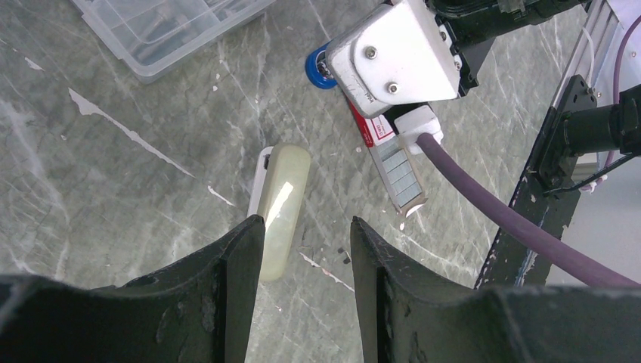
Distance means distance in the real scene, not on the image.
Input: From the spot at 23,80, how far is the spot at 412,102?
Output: 24.8 centimetres
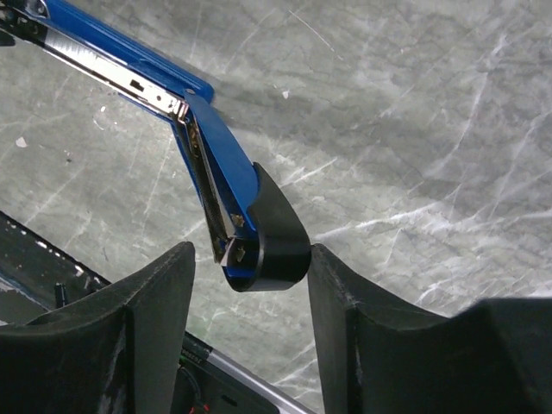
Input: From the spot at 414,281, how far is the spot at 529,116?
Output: 12.2 centimetres
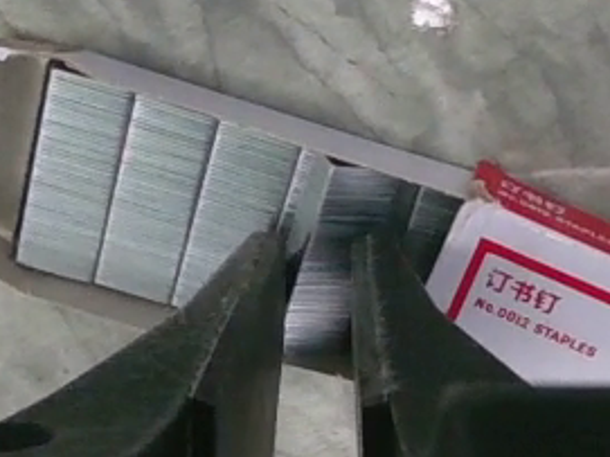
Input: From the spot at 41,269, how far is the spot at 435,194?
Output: 6.6 centimetres
